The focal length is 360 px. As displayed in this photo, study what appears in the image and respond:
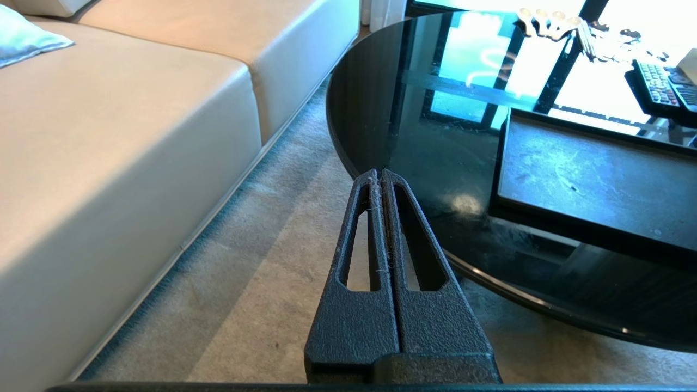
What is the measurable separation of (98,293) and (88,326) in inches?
2.47

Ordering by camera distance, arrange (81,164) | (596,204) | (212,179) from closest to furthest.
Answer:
(596,204) → (81,164) → (212,179)

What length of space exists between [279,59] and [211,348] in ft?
2.428

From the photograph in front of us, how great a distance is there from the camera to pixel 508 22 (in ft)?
3.220

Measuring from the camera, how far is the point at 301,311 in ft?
2.814

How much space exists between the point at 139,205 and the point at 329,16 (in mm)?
912

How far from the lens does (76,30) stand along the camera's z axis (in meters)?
0.903

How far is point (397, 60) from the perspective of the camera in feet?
2.613

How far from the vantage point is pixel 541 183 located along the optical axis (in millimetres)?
537

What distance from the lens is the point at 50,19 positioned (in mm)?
973

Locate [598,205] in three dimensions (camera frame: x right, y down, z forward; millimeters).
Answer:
(361, -1, 511)

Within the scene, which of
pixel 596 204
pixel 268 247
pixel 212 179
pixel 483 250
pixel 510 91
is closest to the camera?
pixel 483 250

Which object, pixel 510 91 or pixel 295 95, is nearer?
pixel 510 91

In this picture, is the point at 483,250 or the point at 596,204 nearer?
the point at 483,250

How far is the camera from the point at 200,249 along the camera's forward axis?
971mm

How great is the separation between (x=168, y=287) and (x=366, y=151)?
0.636 meters

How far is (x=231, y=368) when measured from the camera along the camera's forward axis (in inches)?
30.15

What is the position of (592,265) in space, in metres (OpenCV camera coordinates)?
(0.310, 0.076, 0.450)

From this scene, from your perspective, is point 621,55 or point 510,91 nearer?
point 510,91

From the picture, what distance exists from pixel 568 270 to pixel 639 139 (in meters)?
0.341

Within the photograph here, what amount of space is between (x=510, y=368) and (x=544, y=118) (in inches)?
20.94

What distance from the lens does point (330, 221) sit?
1.046m

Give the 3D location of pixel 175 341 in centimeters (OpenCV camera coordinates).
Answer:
(-38.5, 30.3, 80.2)
